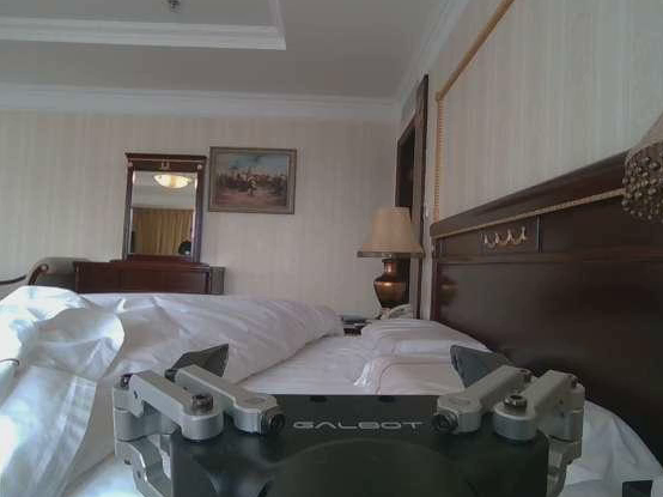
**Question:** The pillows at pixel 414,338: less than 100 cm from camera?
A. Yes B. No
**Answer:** B

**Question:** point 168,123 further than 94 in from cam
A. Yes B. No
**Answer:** A

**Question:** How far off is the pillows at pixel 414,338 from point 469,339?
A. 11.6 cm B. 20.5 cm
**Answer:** B

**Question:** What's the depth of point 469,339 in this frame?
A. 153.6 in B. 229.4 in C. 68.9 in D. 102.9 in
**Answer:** C

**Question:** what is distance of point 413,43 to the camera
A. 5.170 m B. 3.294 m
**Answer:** B

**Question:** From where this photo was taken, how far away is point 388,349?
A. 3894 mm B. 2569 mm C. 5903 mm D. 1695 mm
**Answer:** D

